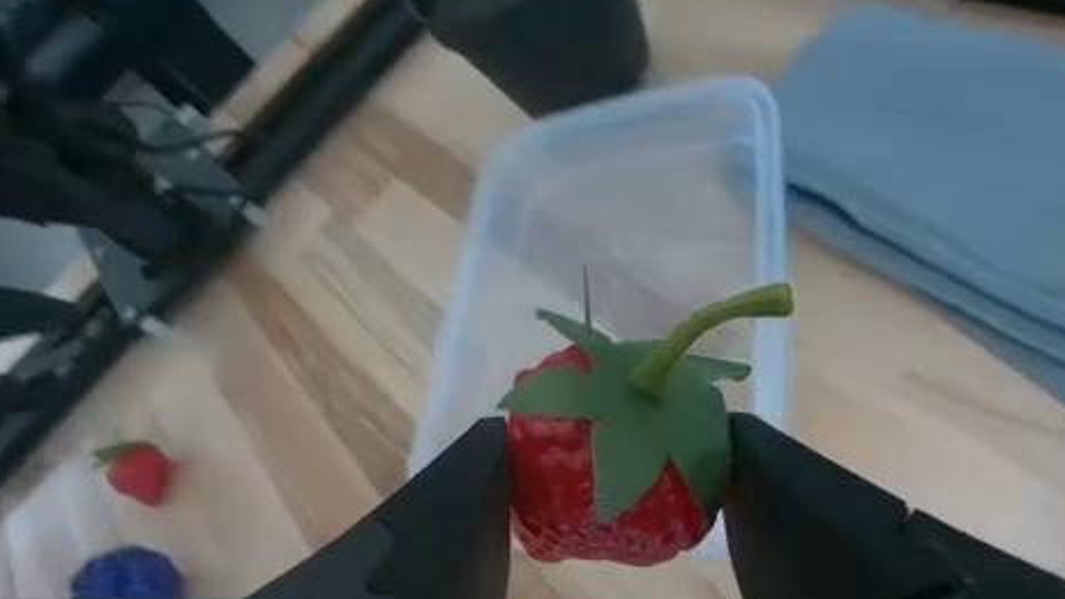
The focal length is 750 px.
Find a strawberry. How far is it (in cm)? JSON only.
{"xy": [609, 461], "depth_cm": 9.1}
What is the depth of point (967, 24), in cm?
33.9
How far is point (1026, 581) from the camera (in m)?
0.060
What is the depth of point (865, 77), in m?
0.330
